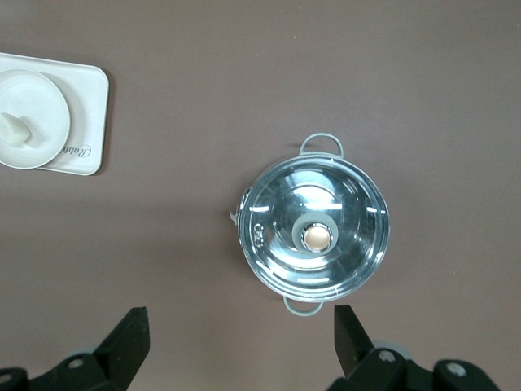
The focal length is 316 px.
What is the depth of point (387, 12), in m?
0.596
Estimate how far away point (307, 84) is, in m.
0.616
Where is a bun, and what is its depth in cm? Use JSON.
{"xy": [12, 128], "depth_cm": 61.3}
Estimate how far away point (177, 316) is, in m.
0.675
